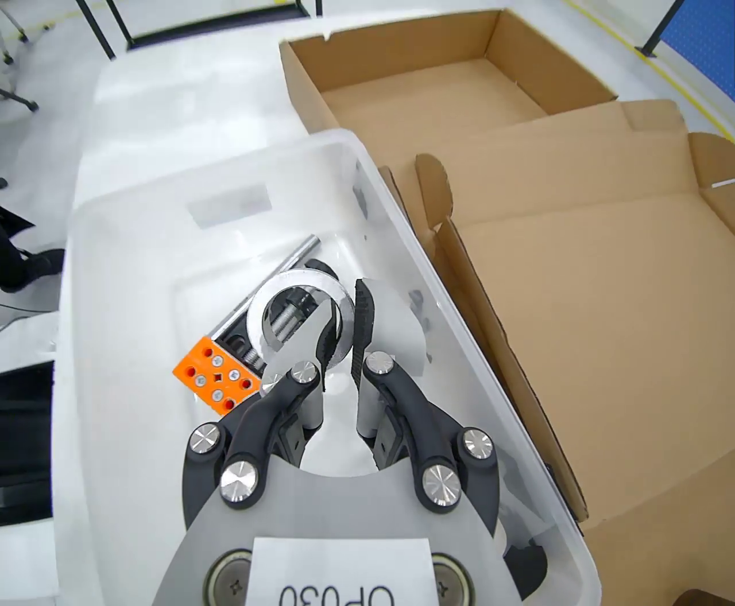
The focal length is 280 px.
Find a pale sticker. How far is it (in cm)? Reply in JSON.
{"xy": [229, 203], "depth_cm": 21.4}
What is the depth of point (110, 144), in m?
0.332
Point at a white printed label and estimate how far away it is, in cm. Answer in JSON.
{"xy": [339, 568], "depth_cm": 4.7}
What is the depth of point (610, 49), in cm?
159.2
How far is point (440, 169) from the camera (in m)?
0.191
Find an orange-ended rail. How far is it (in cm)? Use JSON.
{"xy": [215, 376], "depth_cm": 18.1}
